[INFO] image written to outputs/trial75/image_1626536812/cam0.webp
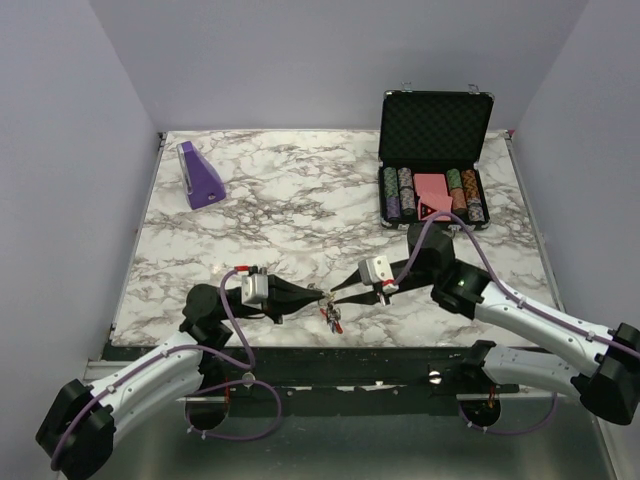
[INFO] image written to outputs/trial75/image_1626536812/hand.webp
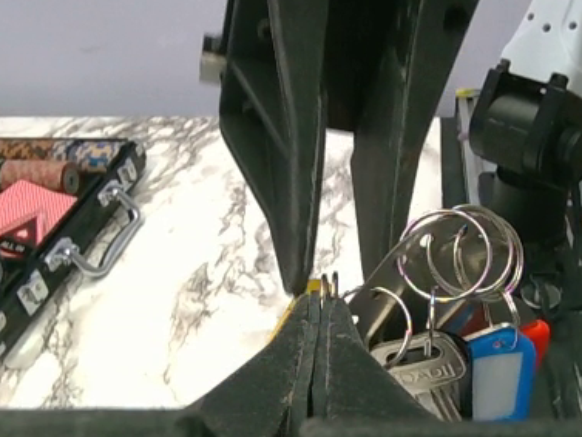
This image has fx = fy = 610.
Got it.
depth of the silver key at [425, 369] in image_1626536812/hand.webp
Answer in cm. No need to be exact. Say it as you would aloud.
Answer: fifteen centimetres
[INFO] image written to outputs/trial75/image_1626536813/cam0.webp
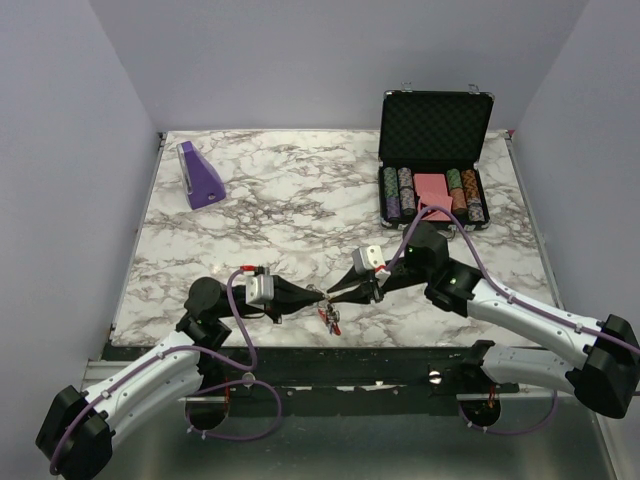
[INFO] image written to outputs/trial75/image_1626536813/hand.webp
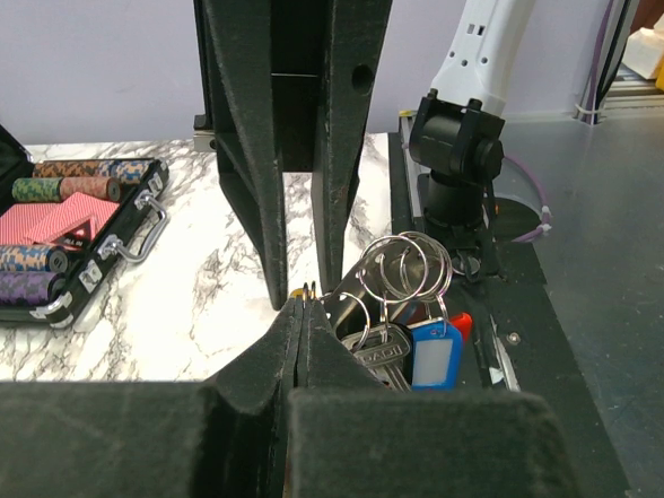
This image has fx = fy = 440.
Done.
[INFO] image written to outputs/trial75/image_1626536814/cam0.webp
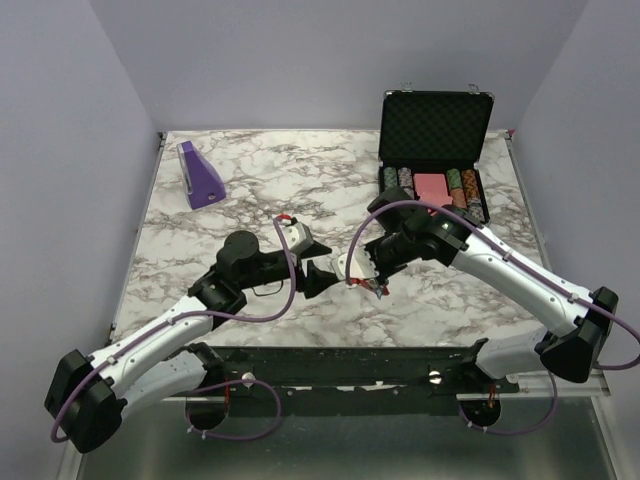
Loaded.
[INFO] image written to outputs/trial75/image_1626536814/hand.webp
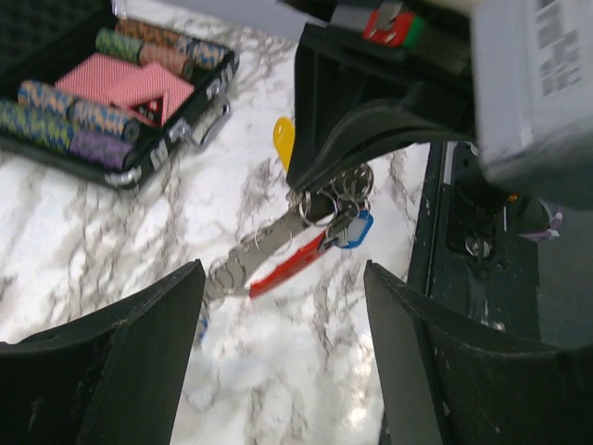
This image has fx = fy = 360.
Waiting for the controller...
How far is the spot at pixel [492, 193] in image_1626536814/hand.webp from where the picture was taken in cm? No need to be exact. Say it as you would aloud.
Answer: forty-five centimetres
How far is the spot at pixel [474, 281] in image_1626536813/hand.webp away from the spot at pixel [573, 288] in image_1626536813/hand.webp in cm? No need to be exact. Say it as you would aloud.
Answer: ten centimetres
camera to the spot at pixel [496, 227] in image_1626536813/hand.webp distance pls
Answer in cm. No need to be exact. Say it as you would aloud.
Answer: fifty-three centimetres
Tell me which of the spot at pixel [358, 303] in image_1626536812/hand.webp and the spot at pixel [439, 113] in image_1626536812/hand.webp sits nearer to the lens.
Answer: the spot at pixel [358, 303] in image_1626536812/hand.webp
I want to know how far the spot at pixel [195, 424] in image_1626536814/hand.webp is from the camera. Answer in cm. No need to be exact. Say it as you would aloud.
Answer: thirty centimetres
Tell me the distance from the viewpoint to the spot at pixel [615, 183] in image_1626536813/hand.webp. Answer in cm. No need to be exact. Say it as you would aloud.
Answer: fifty-eight centimetres
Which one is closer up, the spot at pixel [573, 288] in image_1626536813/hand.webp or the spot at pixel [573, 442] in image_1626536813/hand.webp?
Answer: the spot at pixel [573, 442] in image_1626536813/hand.webp
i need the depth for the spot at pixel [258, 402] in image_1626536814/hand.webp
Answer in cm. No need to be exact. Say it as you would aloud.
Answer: thirty-two centimetres
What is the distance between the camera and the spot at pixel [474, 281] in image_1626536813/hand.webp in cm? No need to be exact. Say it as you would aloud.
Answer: forty-five centimetres
